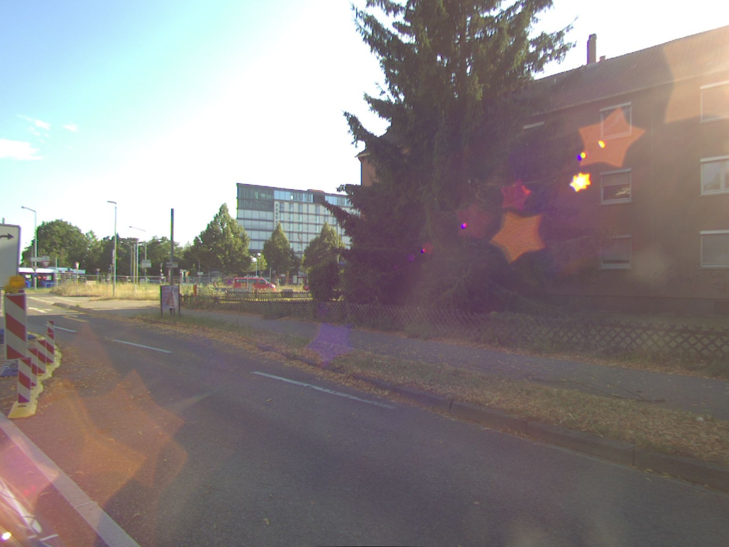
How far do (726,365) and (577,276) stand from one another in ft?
27.8

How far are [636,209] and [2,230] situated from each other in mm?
21740

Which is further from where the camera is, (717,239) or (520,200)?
(717,239)

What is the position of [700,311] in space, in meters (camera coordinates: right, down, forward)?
(12.97, 1.41, 17.32)

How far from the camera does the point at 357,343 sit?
10746 millimetres

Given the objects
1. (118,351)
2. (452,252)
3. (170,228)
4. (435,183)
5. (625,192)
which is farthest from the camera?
(625,192)

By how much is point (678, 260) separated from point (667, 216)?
178 centimetres

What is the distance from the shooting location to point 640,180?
61.2 feet

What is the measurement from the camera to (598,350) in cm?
825

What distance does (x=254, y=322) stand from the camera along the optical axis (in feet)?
53.6

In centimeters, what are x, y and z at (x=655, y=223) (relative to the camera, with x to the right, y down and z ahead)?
(1186, -197, 1830)

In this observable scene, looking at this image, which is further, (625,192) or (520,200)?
(625,192)

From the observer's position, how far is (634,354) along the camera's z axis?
25.8ft

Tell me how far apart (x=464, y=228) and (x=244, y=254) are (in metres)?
71.5

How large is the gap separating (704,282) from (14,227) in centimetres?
2266

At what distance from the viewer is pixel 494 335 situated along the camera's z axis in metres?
9.90

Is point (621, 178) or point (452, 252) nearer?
point (452, 252)

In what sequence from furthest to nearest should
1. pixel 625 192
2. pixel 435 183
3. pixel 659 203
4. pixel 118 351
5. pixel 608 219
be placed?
pixel 625 192 → pixel 608 219 → pixel 659 203 → pixel 435 183 → pixel 118 351

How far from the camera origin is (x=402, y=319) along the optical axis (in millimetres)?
12328

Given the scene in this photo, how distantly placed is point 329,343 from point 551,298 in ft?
32.3

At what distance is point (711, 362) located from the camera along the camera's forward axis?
277 inches

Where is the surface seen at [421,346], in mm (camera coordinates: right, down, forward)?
(1299, 1608, 10261)

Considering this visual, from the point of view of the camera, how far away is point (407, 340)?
36.2ft
